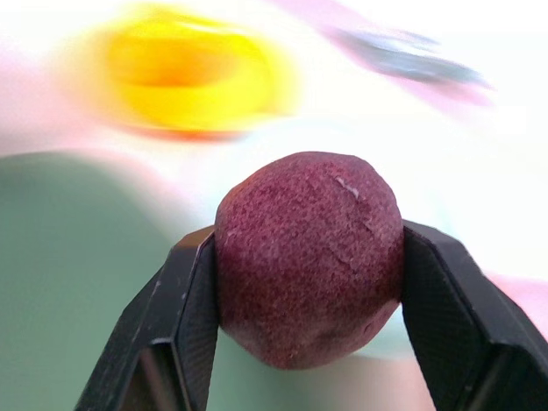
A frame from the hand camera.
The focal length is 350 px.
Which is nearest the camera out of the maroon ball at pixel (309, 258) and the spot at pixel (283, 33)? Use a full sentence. From the camera's viewpoint, the closer of the maroon ball at pixel (309, 258) and the spot at pixel (283, 33) is the maroon ball at pixel (309, 258).
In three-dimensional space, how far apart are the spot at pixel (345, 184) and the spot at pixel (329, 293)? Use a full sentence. Going straight from the spot at pixel (345, 184) to the spot at pixel (329, 293) covers 2.6 centimetres.
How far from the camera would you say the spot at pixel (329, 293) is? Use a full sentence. The image puts the spot at pixel (329, 293) at a depth of 7.7 centimetres.
